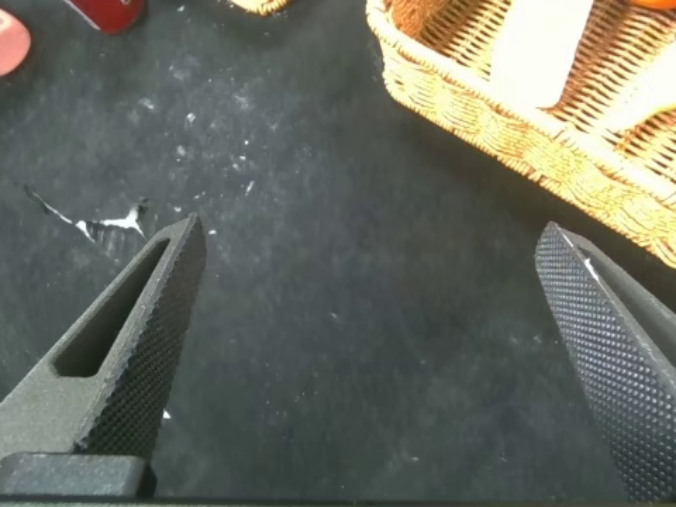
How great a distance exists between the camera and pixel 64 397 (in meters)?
0.072

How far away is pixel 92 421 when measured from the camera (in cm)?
6.8

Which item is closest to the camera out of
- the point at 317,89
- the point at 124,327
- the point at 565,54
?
the point at 124,327

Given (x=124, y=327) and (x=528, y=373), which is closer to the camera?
(x=124, y=327)

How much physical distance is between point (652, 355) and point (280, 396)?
9.12 inches

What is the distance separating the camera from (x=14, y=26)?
1.316ft

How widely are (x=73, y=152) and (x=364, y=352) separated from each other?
29.2 cm

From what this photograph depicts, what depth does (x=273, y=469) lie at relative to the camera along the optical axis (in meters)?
0.275

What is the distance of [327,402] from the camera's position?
0.910 ft

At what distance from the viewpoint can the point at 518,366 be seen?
25.5cm

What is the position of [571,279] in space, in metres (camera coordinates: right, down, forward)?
(0.059, 0.007, 0.116)

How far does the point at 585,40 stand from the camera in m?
0.285

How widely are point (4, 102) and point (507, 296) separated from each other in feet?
1.497

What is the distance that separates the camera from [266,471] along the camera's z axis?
27.6 centimetres

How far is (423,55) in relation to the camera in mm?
244

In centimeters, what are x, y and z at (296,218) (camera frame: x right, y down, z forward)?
(-2.8, -2.3, 31.2)

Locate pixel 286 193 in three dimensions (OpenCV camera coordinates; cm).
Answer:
(-3.6, -4.1, 31.9)

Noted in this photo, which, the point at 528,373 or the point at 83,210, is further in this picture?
the point at 83,210

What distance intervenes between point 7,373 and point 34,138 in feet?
0.648

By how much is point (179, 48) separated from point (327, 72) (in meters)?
0.134

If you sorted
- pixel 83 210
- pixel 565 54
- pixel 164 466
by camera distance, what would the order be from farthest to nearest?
pixel 83 210
pixel 164 466
pixel 565 54

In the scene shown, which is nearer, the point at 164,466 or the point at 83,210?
the point at 164,466

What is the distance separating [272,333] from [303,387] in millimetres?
41
